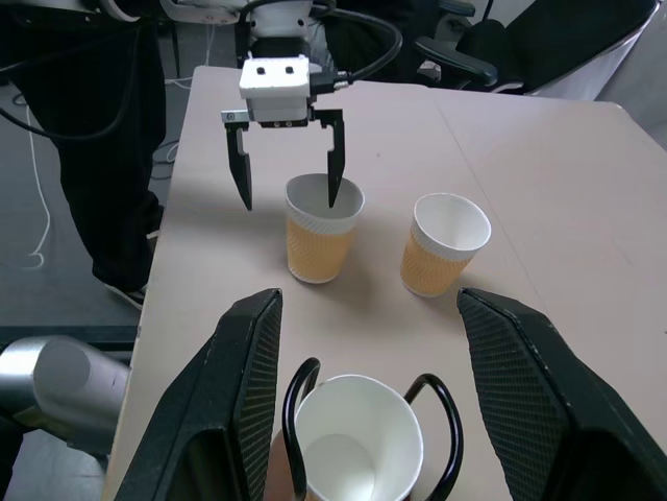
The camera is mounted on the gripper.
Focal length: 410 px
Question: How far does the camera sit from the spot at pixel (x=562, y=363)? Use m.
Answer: 0.068 m.

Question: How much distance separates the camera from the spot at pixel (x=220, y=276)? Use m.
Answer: 0.404 m.

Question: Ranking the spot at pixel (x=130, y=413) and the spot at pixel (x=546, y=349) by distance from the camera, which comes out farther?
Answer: The spot at pixel (x=130, y=413).

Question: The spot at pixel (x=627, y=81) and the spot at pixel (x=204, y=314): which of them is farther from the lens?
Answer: The spot at pixel (x=627, y=81).

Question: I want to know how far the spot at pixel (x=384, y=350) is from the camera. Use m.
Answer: 0.377 m.

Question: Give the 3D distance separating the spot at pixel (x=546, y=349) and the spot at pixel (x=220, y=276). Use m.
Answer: 0.362 m.

